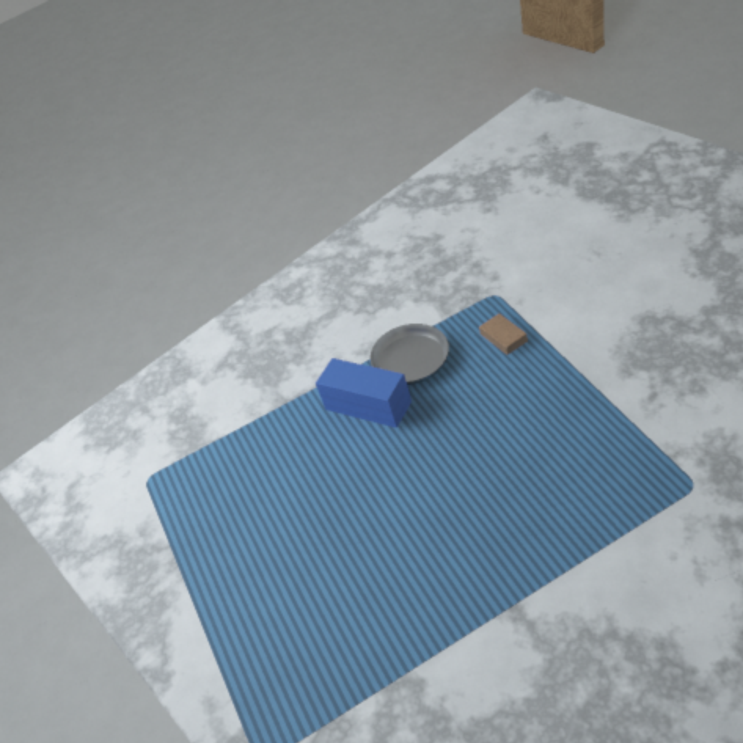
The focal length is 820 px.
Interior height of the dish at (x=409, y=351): 0.5 in
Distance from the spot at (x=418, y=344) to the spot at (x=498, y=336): 4.0 in
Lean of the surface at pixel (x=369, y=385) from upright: 90°
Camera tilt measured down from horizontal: 45°
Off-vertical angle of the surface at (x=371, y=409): 0°
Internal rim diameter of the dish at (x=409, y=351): 3.7 in
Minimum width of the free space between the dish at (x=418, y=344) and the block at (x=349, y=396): 0.4 in
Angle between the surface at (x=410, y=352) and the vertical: 90°
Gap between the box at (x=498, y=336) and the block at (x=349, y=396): 5.0 in
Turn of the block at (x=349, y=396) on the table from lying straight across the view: 27°
